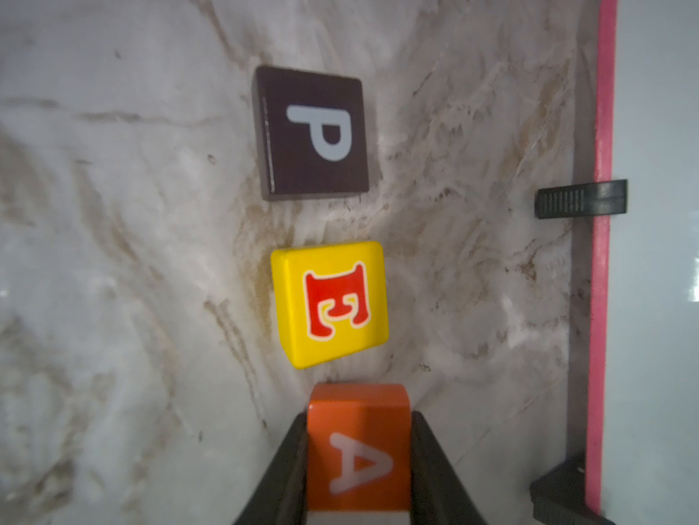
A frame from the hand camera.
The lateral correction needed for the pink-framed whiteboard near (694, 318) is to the right.
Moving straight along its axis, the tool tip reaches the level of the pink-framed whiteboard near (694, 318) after 0.03 m.
